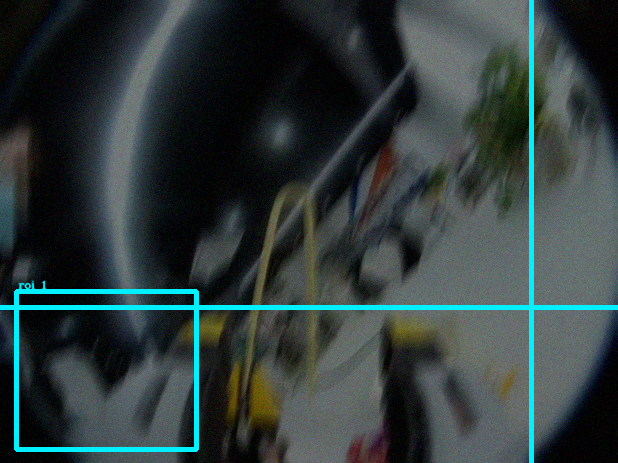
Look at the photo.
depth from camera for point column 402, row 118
4.01 m or so.
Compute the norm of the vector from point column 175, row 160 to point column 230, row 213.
approx 1.42 m
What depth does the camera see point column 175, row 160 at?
The depth is 1.84 m.
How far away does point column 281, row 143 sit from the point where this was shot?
Close to 2.74 m.
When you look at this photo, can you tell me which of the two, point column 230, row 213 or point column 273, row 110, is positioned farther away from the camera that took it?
Point column 230, row 213.
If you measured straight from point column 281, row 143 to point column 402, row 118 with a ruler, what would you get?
Estimated: 3.33 m.
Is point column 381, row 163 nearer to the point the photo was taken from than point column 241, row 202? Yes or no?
No.
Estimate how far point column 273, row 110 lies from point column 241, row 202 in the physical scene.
About 1.55 m.
